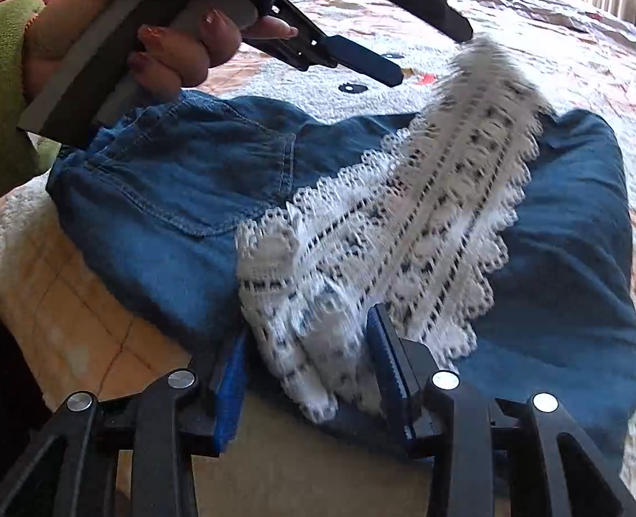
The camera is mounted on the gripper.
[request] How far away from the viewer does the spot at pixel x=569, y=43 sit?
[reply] That's 41cm.
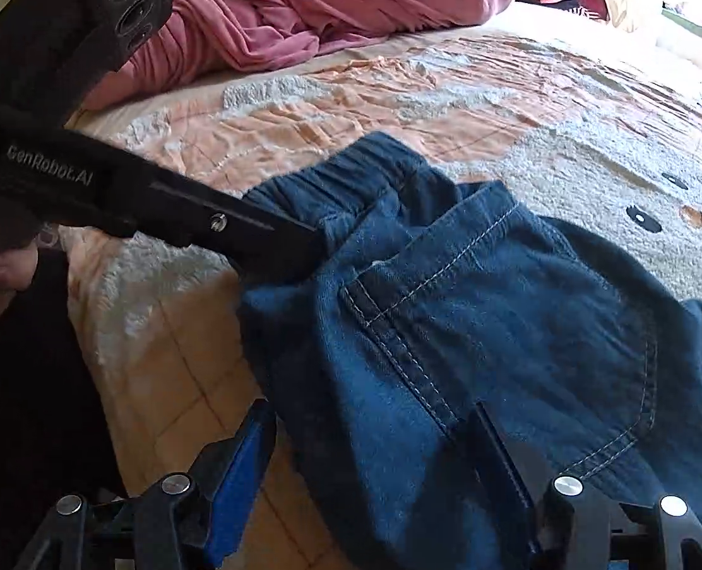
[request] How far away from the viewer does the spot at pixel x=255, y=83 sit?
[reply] That's 40cm.
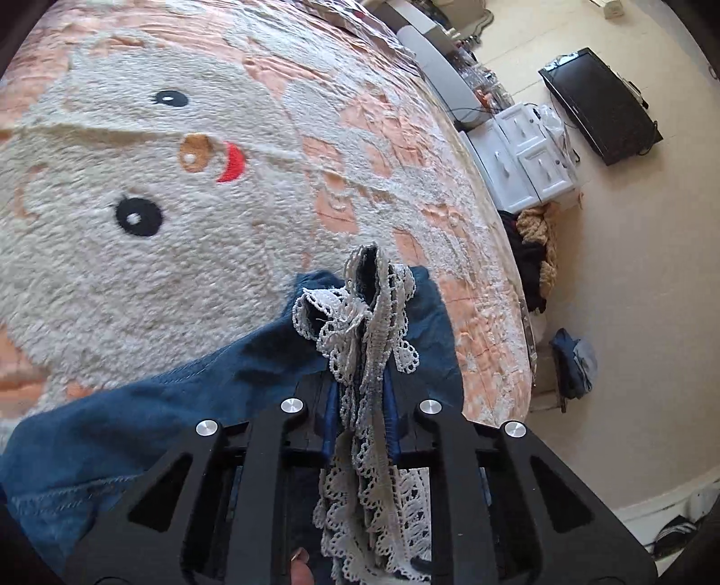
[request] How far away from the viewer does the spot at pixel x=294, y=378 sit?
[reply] That's 13cm.
